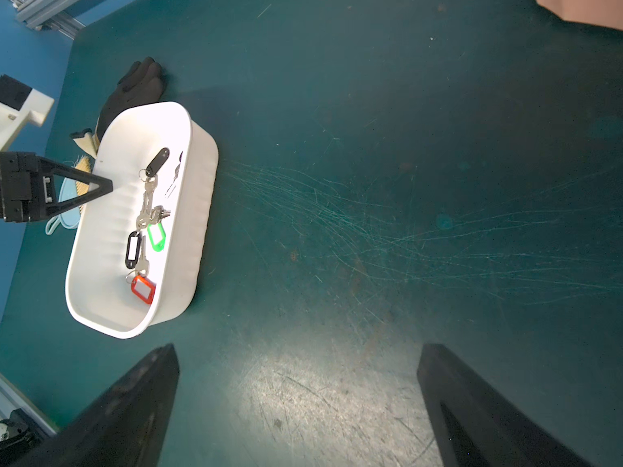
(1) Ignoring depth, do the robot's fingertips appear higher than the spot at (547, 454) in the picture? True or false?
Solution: True
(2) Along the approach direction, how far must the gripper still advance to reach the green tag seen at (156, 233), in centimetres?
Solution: 27 cm
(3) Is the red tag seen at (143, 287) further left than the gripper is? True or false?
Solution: True
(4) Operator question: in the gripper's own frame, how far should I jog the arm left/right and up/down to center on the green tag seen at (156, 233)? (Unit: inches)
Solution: 8 in left, 4 in down
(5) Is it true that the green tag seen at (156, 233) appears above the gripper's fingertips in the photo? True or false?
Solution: True
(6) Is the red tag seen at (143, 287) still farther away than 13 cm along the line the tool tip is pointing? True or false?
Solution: True
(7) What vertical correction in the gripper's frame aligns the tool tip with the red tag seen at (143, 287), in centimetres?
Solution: 16 cm down
